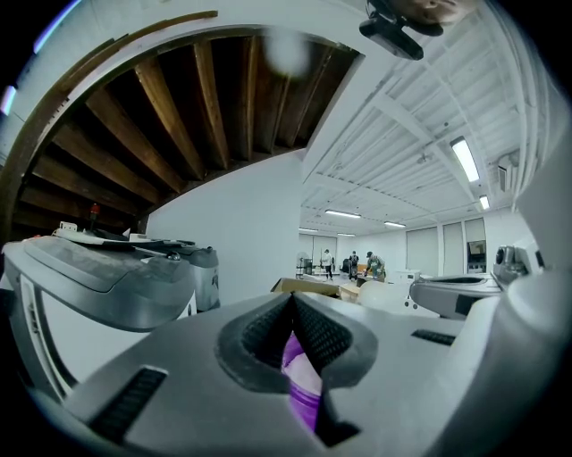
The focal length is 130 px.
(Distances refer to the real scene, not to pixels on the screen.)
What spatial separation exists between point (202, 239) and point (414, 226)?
6.501 meters

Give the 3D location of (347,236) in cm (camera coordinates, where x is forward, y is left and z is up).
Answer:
(555.7, -250.5, -42.6)

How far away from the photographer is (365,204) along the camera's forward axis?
352.2 centimetres

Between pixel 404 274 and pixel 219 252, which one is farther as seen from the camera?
pixel 404 274

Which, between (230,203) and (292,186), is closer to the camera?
(230,203)

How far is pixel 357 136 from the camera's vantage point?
4.759 ft

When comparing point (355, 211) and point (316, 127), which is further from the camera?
point (355, 211)

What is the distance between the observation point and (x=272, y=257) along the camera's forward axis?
1.496 m

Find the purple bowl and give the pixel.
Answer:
(302,385)

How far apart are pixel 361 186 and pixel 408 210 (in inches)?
83.10

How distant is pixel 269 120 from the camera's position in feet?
3.329

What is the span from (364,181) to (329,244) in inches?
128.90

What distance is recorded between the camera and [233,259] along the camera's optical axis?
1.344 meters

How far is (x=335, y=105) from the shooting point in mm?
900

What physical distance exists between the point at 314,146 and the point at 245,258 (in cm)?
150.9

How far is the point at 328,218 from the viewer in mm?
4311

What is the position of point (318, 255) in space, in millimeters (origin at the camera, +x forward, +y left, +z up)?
(5202, -1163, -1133)

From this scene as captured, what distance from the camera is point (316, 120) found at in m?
1.264
